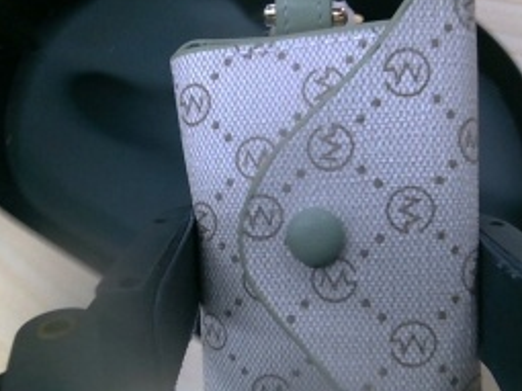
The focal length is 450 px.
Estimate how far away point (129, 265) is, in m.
0.075
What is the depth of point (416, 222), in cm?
7.7
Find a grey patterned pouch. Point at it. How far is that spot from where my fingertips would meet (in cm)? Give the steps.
Where the fingertips would meet: pixel (318, 246), depth ≈ 11.2 cm
Grey patterned pouch: pixel (328, 115), depth ≈ 7.7 cm
Ahead = object depth − fingertip depth = 7.7 − 11.2 = -3.5 cm
Right of the fingertips ≈ -0.1 cm
Down from the fingertips ≈ -2.5 cm
Distance = √(ahead² + right² + down²) = √((-3.5)² + (-0.1)² + (-2.5)²) = 4.3 cm
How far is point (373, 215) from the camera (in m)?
0.078
